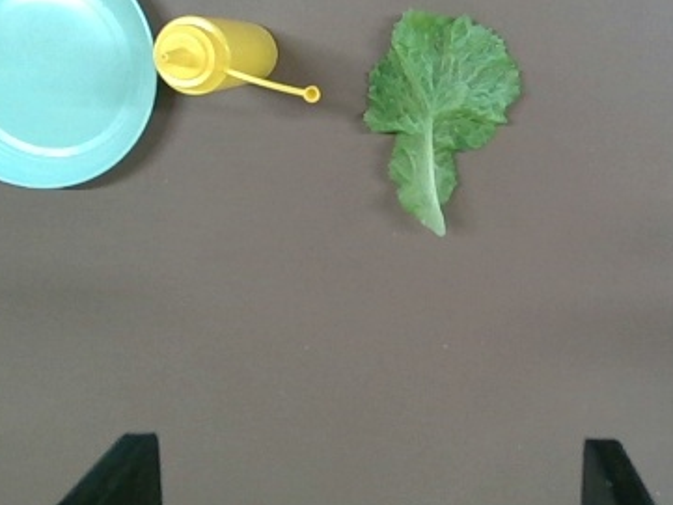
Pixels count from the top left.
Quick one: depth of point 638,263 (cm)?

58.5 cm

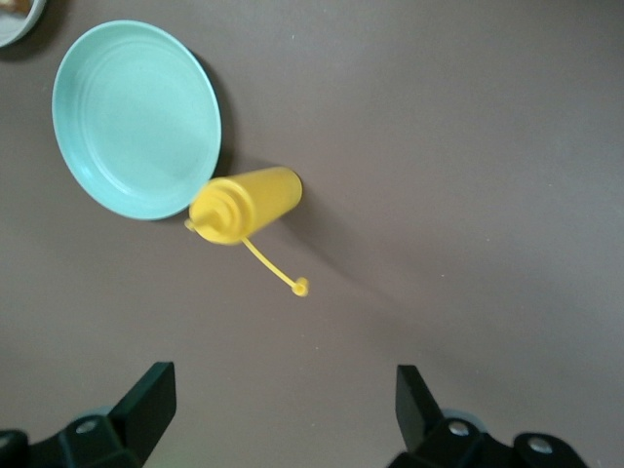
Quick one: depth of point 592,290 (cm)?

35.9 cm

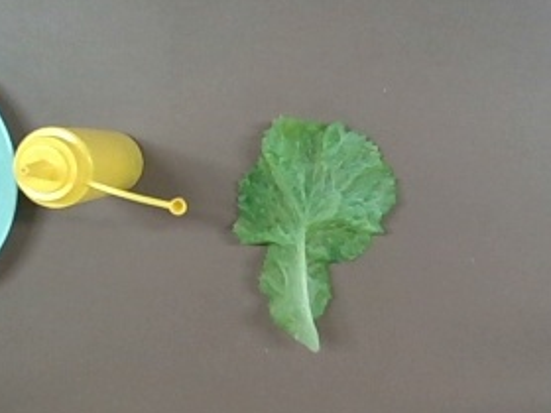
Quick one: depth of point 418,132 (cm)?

58.3 cm

